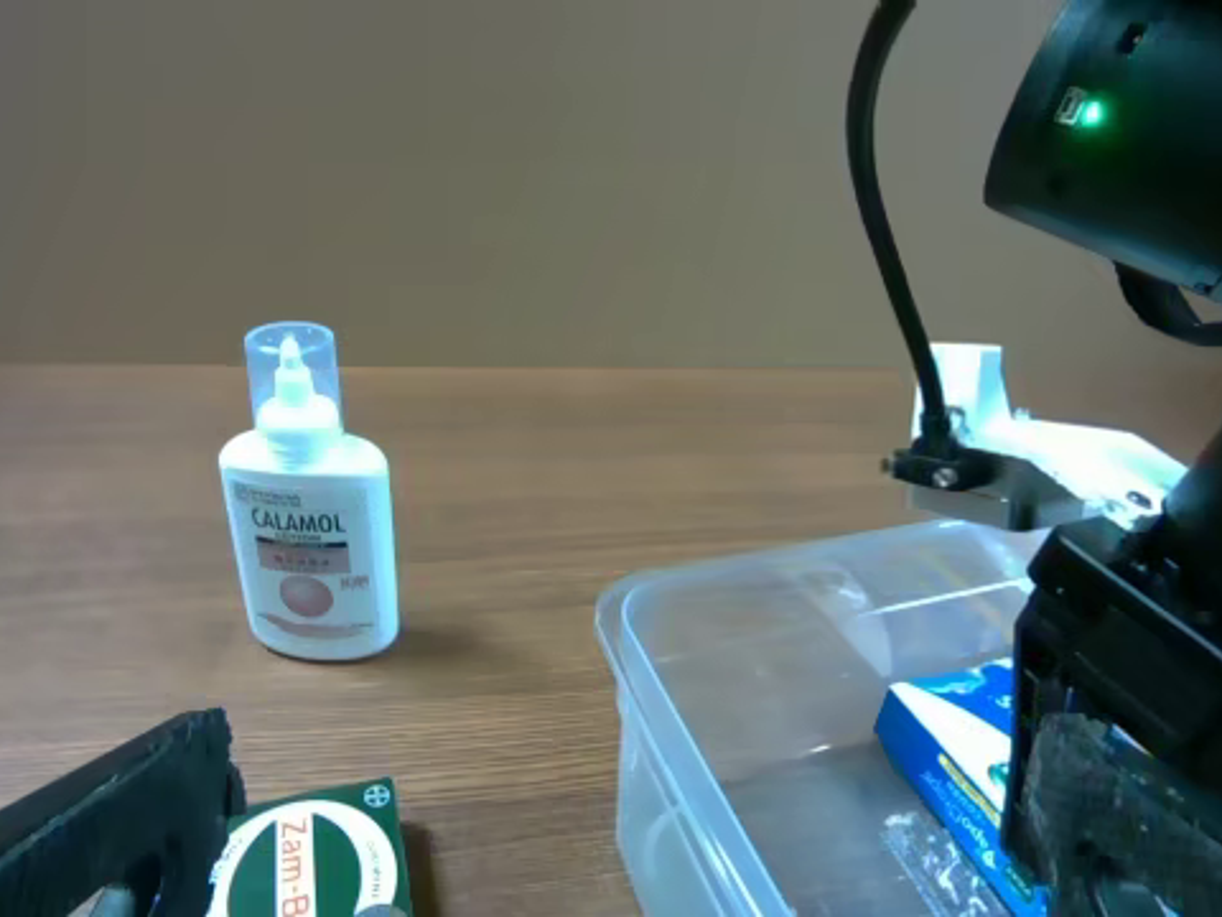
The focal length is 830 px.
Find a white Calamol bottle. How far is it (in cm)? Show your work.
Position in the image: (309, 520)
Edge pixels: (225, 502), (387, 483)
Size in pixels = sqrt((387 - 225)^2 + (502 - 483)^2) = 163 px
True size ≈ 6.1 cm
Distance from the camera = focal length * true size / size in pixels = 830 * 6.1 / 163 = 31.1 cm
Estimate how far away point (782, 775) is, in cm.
31.4
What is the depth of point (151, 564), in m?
0.389
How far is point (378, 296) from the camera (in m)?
0.585
